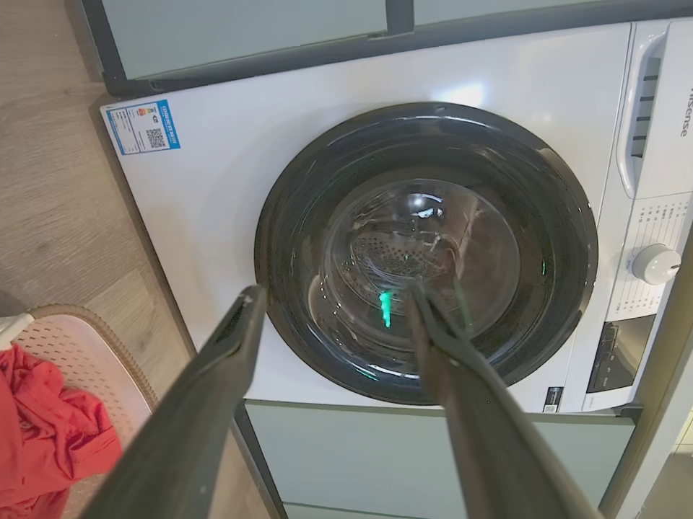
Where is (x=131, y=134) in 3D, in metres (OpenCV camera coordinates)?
(-0.323, -0.188, 0.518)

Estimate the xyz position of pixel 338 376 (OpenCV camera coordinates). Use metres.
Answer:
(-0.014, 0.201, 0.611)

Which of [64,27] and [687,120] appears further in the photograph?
[64,27]

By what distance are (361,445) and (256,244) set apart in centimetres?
53.0

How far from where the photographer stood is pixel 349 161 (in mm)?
452

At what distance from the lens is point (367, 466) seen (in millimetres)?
824

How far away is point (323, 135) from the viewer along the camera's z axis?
17.16 inches

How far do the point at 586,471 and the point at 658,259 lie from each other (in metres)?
0.492

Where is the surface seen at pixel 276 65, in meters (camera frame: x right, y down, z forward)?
(-0.089, -0.246, 0.440)

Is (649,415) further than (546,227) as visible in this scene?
Yes

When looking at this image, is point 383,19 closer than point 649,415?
Yes

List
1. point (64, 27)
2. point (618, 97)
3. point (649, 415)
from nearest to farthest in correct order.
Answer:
point (618, 97) < point (64, 27) < point (649, 415)

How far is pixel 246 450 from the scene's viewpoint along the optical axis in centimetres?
95.6

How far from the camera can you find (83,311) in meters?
0.359

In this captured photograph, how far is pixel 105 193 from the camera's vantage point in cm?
54.9

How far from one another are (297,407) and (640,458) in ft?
2.164

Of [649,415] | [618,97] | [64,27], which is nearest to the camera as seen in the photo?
[618,97]

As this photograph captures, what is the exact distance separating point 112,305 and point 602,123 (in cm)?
72.6

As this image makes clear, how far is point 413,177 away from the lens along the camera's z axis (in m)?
0.466

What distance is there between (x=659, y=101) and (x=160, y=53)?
61.8 cm

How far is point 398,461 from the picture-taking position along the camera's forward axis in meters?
0.794

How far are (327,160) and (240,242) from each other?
209 mm

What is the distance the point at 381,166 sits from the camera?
0.456 metres
